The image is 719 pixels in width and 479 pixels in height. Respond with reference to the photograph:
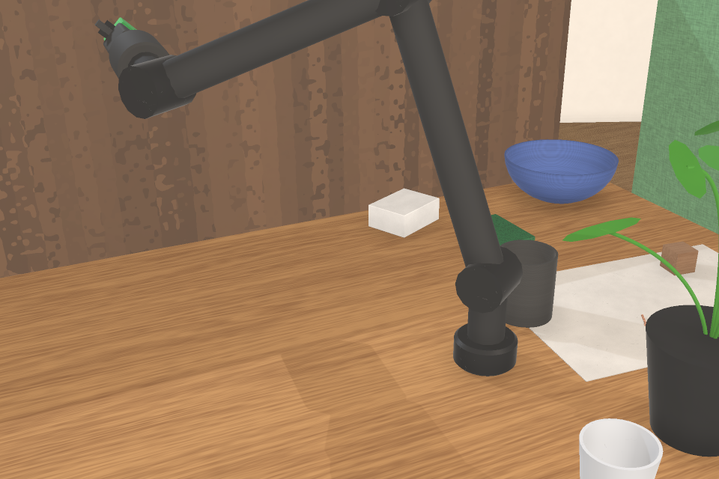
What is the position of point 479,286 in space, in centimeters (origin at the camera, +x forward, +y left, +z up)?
(90.5, -13.3, -5.2)

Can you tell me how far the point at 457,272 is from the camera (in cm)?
118.9

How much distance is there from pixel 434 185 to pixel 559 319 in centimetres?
55.9

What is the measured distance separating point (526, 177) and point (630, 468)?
773 millimetres

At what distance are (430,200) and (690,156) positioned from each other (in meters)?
0.635

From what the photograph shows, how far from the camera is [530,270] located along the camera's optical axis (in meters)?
1.009

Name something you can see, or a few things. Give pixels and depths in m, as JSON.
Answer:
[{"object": "box", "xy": [404, 212], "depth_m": 1.293}, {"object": "block", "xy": [679, 257], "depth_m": 1.158}]

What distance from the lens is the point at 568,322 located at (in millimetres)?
1054

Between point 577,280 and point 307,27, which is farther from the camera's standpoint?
point 577,280

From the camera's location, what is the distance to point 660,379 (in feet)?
2.636

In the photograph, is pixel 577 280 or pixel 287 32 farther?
pixel 577 280

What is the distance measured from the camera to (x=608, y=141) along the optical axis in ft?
12.553

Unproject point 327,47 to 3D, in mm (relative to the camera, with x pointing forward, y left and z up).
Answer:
(1371, 53, 322)

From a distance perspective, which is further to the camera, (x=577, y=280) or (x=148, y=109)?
(x=577, y=280)

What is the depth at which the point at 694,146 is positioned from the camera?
149.1 centimetres

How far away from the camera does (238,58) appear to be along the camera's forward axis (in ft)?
2.814

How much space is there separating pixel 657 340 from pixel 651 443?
13.1cm

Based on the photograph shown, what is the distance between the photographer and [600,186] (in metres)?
1.377
